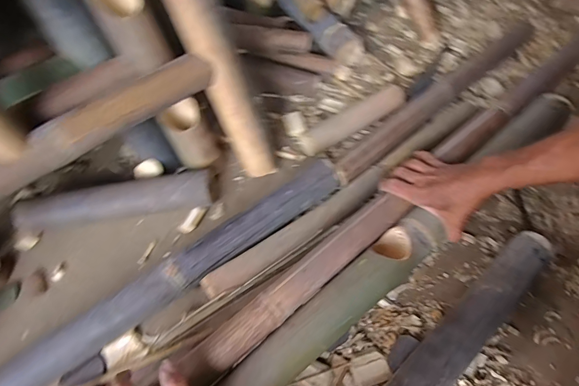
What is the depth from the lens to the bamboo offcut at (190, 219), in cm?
69.5
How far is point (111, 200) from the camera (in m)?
0.651
